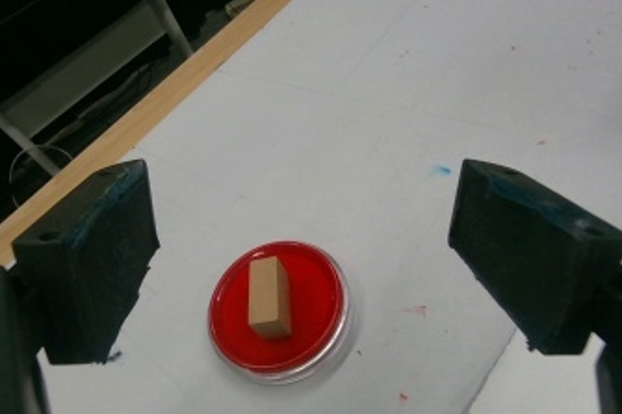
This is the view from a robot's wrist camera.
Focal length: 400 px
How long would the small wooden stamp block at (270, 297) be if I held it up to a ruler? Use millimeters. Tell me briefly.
40 mm or so.
